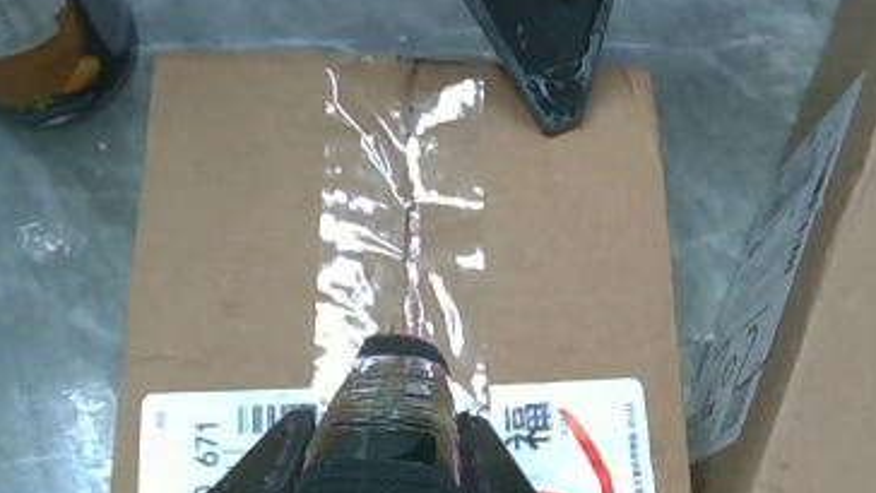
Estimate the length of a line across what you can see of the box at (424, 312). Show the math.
True size ≈ 14.5 cm
Edges: (134, 288), (674, 334)
Size in pixels = √((674 - 134)² + (334 - 288)²) = 542 px
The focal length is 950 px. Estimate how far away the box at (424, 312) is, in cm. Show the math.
Depth = focal length × true size / size in pixels = 950 × 14.5 / 542 = 25.4 cm
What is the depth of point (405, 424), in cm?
12.6
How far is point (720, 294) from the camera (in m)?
0.353
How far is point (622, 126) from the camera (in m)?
0.273
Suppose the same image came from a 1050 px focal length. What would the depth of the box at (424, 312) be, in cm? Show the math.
Depth = focal length × true size / size in pixels = 1050 × 14.5 / 542 = 28.1 cm
